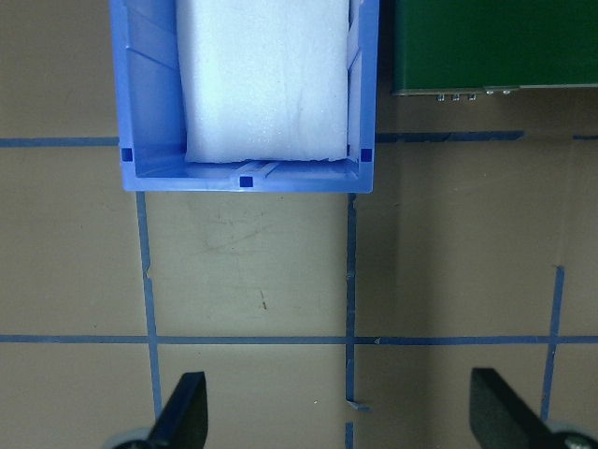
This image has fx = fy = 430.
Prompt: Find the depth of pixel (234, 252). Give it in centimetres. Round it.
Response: 50 cm

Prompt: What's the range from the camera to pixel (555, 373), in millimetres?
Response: 523 mm

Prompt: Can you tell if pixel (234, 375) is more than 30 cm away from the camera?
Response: yes

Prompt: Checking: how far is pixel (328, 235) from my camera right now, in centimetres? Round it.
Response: 50 cm

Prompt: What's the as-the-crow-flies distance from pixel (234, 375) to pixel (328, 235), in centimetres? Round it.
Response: 21 cm

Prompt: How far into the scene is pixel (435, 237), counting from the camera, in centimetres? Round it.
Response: 49 cm

